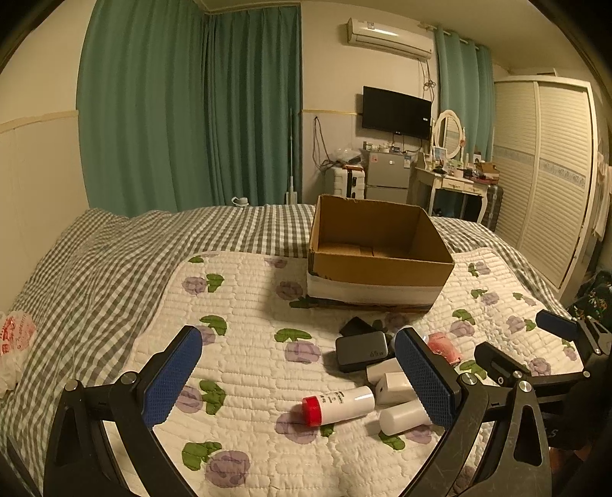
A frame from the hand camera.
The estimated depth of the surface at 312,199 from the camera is 2.29 metres.
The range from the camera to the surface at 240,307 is 0.35 metres.
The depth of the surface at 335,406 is 0.21 metres.
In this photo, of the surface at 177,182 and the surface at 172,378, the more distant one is the surface at 177,182.
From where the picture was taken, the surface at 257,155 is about 2.10 metres away.
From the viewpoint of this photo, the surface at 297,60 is 1.60 metres away.
